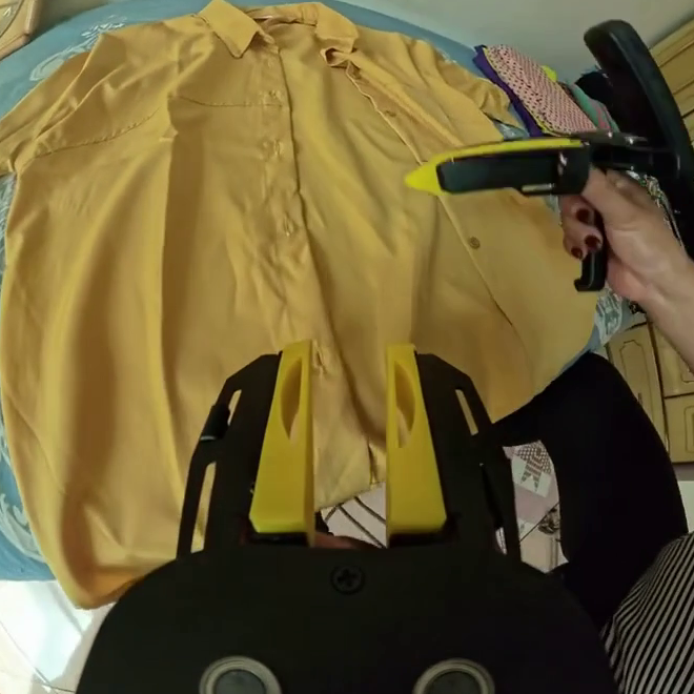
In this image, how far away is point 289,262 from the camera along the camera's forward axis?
268 mm

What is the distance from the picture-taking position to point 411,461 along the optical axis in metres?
0.074

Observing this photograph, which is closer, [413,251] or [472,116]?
[413,251]

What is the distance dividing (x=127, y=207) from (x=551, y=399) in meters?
0.647

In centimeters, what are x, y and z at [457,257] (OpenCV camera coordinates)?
(13.7, -11.2, 34.3)

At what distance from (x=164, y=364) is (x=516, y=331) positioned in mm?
391

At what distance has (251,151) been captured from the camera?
285mm

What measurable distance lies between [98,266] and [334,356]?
23.1 cm

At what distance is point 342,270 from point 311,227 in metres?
0.056

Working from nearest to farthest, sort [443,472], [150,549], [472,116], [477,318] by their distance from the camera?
[443,472] → [150,549] → [477,318] → [472,116]

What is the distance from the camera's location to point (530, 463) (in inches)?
46.67

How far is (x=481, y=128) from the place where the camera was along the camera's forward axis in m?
0.456

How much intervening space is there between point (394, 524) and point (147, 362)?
0.729 ft

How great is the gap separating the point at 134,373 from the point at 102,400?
3.5 cm

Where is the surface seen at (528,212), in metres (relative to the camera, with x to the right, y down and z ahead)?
(0.316, -0.236, 0.430)

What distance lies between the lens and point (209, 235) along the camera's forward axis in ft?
0.807

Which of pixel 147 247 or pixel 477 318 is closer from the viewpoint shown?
pixel 147 247

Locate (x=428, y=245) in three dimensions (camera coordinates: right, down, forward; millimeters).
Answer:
(95, -119, 327)

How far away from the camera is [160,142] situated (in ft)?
0.805

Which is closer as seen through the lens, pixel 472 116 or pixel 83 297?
pixel 83 297

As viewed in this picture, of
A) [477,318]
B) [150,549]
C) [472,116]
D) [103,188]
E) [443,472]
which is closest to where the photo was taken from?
[443,472]

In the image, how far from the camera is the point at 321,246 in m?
0.286

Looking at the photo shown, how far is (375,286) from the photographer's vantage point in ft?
0.967
